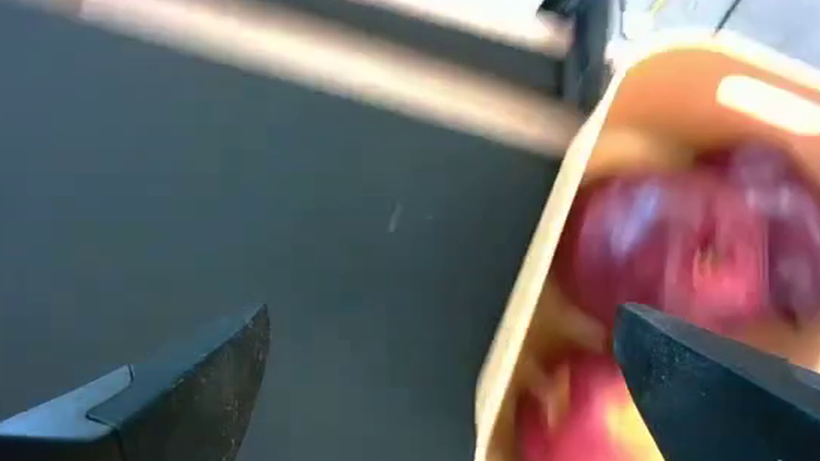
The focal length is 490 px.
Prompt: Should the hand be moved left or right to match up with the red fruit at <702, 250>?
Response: right

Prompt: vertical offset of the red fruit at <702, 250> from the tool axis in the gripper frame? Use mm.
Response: down 22 mm

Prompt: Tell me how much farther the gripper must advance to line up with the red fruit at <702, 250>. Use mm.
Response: approx. 105 mm

